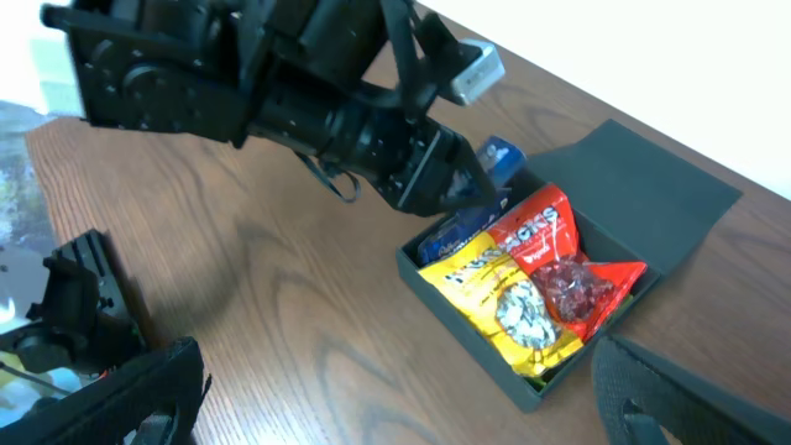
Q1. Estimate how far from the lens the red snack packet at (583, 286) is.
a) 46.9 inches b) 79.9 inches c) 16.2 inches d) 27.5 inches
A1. c

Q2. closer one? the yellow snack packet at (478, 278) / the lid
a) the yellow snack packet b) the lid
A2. a

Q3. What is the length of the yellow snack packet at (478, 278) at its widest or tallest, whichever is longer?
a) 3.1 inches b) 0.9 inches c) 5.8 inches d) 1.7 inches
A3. c

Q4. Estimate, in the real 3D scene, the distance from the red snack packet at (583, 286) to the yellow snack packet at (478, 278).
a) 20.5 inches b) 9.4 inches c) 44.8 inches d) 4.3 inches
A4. d

